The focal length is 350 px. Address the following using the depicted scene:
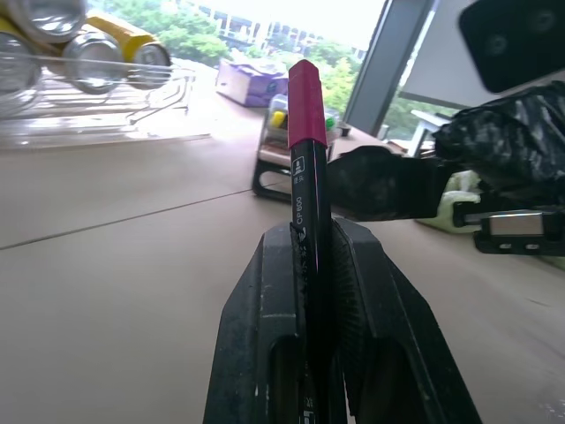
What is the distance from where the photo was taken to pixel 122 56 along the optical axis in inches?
13.15

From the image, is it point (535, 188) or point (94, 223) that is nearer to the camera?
point (535, 188)

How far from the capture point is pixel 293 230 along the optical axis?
0.298 feet

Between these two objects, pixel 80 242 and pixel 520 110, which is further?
pixel 80 242

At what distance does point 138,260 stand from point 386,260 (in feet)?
0.603

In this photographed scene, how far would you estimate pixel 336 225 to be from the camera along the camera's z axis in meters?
0.093

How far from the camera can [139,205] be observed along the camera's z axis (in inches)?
10.56

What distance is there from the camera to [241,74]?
0.626m

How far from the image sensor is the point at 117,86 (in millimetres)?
349

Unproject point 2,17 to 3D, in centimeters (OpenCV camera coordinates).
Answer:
(-21.2, -14.8, 25.8)

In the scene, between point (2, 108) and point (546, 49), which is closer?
point (546, 49)

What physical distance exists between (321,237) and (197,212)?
8.37 inches

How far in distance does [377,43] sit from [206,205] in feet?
2.730

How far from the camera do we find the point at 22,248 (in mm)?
196

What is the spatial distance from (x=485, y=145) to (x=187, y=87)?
0.378m

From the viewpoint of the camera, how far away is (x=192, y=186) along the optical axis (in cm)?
31.9

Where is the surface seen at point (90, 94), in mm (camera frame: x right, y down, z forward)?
(-187, -116, 334)

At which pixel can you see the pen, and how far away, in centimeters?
(306, 159), 9.9 centimeters
